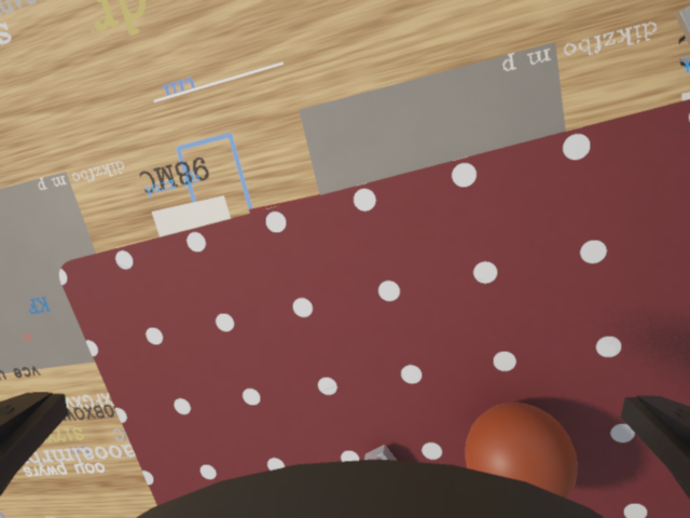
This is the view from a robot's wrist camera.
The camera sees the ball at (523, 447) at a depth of 18 centimetres.
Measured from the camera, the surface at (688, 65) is 16 centimetres away.
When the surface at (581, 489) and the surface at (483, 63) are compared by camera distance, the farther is the surface at (581, 489).
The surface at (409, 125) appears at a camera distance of 19 centimetres.
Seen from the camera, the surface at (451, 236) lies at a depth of 20 centimetres.
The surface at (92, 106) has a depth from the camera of 22 centimetres.
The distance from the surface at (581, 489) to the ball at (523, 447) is 7 centimetres.
